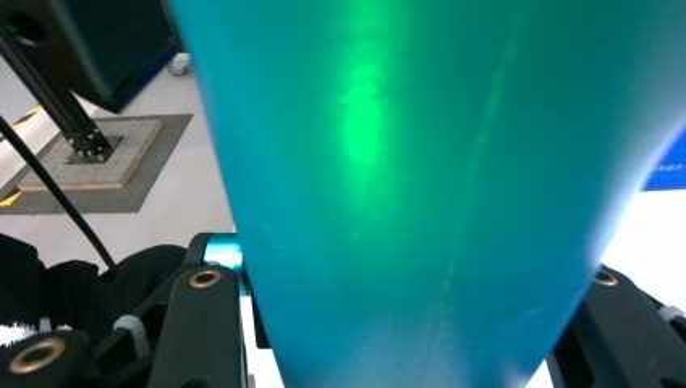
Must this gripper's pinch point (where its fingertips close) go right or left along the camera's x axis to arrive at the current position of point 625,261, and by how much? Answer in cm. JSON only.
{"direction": "right", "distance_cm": 18.8}

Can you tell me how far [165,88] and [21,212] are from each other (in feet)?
3.575

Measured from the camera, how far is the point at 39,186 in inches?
66.04

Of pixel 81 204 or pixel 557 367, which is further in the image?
pixel 81 204

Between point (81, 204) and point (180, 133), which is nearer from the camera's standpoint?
point (81, 204)

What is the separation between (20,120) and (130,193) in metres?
1.056

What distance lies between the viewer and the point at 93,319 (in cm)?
30.6

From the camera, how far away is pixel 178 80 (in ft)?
7.652

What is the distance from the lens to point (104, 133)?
1.874 metres

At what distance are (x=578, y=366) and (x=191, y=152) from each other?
6.143 ft

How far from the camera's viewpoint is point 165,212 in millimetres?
1452

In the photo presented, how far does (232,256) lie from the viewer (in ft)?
0.302

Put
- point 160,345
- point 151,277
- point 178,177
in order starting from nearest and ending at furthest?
point 160,345 < point 151,277 < point 178,177

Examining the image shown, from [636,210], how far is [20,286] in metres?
0.482

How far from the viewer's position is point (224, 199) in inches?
58.56

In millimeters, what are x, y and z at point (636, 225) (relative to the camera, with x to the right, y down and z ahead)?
(222, 23, 262)

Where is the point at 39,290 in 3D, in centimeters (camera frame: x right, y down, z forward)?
(-24.9, 7.9, 28.7)

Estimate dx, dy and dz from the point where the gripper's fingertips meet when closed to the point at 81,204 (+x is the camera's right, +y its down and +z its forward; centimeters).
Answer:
(-114.8, 3.4, 141.5)

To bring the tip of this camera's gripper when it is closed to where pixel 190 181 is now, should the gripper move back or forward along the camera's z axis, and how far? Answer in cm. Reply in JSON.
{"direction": "forward", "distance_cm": 147.1}

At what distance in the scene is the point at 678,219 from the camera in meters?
0.264

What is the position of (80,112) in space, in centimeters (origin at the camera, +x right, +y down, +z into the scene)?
(-122.4, -38.6, 163.0)

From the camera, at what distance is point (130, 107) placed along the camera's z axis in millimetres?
2154

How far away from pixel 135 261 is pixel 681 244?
47.5cm

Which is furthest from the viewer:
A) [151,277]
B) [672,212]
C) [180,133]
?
[180,133]

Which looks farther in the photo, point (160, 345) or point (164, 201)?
point (164, 201)

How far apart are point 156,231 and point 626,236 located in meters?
1.467

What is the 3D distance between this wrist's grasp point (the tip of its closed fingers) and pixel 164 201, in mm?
1589
